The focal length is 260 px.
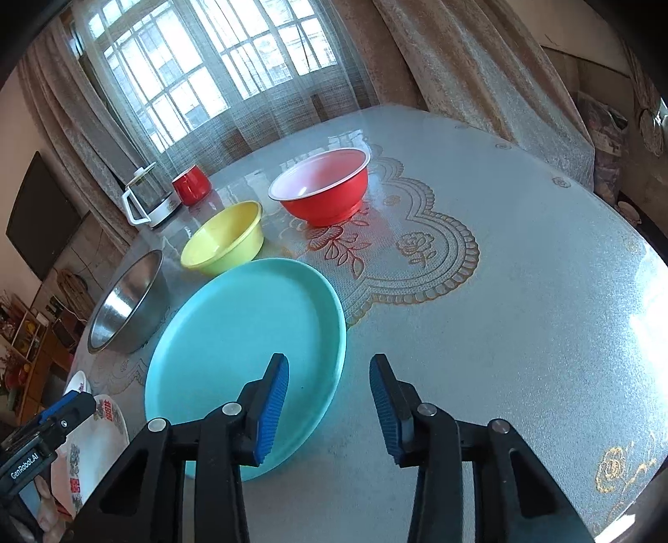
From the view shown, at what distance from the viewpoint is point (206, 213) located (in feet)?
1.561

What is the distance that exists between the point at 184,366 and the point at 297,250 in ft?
0.530

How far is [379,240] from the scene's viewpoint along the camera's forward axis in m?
0.225

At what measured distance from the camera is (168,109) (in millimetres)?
825

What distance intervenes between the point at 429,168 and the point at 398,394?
0.970ft

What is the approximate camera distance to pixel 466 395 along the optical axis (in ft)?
0.391

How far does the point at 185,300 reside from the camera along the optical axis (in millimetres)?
283

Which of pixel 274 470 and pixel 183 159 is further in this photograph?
pixel 183 159

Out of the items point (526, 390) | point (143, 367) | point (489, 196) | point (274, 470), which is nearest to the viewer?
point (526, 390)

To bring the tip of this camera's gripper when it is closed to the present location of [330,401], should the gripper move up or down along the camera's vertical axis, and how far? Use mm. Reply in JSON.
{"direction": "down", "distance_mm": 25}

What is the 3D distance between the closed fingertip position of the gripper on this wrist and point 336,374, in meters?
0.019

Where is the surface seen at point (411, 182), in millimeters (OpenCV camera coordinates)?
(98, -128, 272)

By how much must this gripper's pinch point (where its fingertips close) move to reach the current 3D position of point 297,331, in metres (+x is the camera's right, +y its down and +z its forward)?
(-0.025, -0.006, 0.060)

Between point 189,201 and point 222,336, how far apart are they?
0.505m

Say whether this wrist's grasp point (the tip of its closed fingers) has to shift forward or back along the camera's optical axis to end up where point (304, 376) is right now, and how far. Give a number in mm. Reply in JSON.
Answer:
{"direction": "forward", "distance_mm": 33}

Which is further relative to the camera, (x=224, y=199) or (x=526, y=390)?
(x=224, y=199)

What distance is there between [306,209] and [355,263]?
0.073 metres

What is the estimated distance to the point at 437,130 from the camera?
36.7 cm

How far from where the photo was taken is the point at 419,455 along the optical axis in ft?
0.208

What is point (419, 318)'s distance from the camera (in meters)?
0.162

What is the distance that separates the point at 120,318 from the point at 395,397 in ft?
1.323

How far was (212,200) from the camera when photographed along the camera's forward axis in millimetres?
518

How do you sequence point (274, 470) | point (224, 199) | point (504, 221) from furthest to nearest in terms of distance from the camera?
point (224, 199) → point (504, 221) → point (274, 470)

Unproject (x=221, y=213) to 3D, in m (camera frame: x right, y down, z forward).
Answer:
(-0.141, -0.103, 0.308)

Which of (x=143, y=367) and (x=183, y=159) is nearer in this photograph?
(x=143, y=367)

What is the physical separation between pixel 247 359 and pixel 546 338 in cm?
21.4

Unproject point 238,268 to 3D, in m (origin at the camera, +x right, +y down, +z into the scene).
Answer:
(-0.093, -0.023, 0.253)
